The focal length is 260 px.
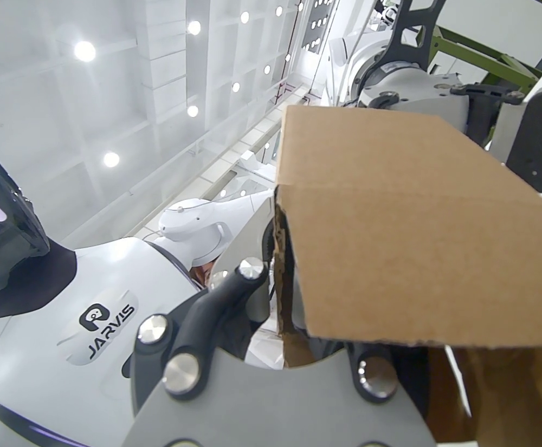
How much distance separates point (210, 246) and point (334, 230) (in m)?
0.520

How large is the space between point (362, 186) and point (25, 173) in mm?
4749

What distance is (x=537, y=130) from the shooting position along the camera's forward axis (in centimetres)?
11.8

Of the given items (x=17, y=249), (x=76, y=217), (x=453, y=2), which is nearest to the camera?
(x=17, y=249)

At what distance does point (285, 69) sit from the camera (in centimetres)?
627.4

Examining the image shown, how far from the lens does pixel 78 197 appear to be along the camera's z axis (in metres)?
4.255

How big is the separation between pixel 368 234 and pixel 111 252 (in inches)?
19.15

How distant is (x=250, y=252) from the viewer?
98 millimetres

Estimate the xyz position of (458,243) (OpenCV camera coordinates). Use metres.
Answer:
(0.046, 0.005, 0.060)

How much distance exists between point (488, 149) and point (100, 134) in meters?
5.082

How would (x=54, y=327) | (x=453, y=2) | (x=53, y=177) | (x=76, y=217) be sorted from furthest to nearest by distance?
1. (x=76, y=217)
2. (x=53, y=177)
3. (x=453, y=2)
4. (x=54, y=327)

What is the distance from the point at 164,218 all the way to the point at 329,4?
678.9 cm

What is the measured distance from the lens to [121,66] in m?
3.827

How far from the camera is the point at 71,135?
12.074 ft

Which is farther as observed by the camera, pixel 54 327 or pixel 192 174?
pixel 192 174

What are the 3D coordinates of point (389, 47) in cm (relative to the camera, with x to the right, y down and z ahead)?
(10.1, -15.1, 19.3)

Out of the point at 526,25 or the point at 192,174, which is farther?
the point at 192,174

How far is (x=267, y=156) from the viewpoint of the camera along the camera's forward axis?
20.867 ft

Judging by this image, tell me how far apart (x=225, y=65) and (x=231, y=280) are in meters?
5.890

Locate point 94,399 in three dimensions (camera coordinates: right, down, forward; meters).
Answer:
(-0.214, 0.212, 0.335)

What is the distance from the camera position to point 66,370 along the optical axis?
32.7 cm

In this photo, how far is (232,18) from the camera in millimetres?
4422

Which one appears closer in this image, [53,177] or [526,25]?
[526,25]
